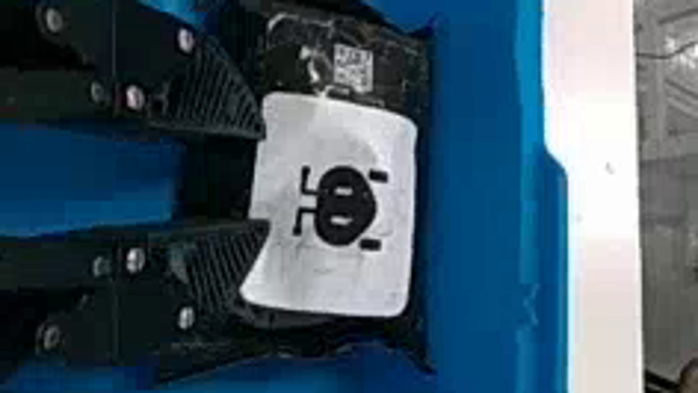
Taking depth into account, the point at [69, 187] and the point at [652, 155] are 1107 mm apart.
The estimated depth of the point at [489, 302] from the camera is 213 mm.
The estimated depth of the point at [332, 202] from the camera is 215 mm.
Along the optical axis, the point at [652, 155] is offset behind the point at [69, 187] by 901 mm.
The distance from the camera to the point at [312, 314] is 216 mm.
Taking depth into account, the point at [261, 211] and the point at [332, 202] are 23 mm apart.
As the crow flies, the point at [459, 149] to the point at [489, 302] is 57 mm.
